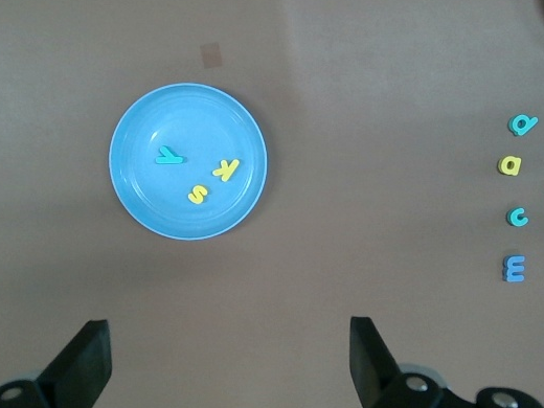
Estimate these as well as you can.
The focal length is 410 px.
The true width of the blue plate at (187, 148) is 19.7 centimeters.
